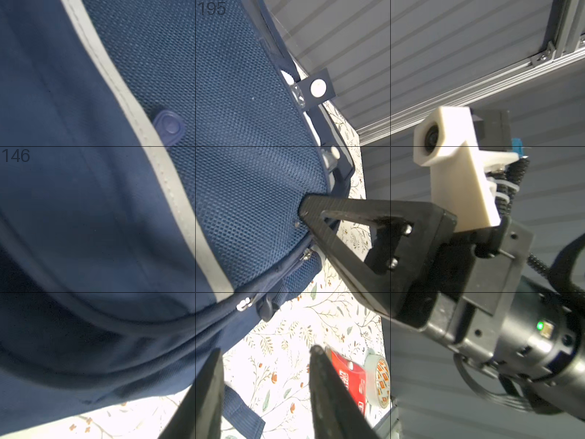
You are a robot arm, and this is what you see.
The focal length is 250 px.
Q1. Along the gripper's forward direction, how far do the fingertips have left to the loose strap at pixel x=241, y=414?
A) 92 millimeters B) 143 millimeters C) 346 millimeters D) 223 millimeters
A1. A

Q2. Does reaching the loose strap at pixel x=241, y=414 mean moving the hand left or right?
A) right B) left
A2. B

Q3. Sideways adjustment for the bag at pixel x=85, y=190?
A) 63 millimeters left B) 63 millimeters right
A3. A

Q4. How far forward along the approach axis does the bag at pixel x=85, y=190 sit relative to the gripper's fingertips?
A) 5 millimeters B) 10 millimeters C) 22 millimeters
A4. C

